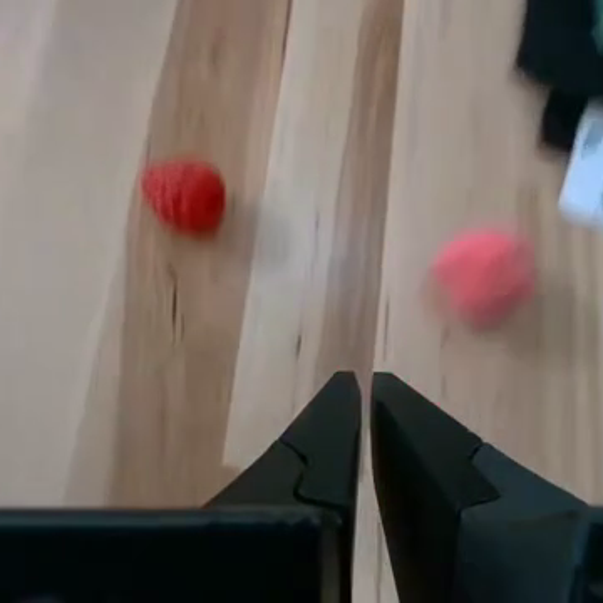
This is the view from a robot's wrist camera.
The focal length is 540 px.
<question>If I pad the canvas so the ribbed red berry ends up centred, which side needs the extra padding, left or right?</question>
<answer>left</answer>
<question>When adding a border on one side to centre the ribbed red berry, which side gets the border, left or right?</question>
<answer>left</answer>
